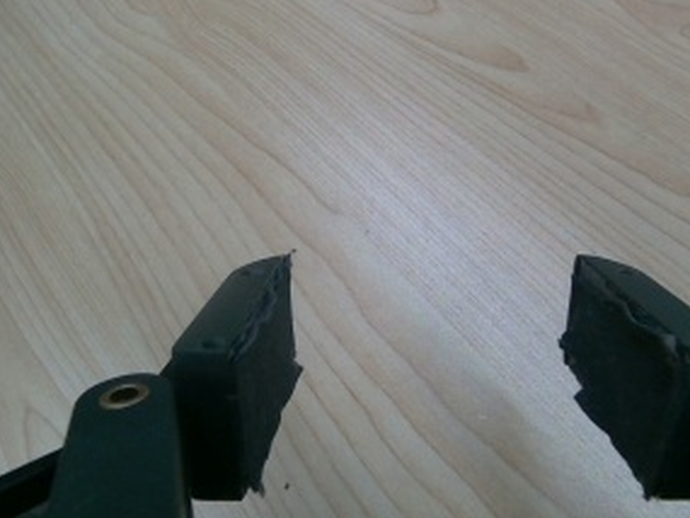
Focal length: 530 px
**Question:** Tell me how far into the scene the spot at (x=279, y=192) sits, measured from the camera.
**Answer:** 0.205 meters

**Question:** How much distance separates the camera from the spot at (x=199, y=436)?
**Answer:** 0.074 meters

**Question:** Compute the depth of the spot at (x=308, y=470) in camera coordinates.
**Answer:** 0.161 meters

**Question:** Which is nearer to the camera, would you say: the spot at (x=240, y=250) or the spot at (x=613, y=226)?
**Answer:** the spot at (x=613, y=226)

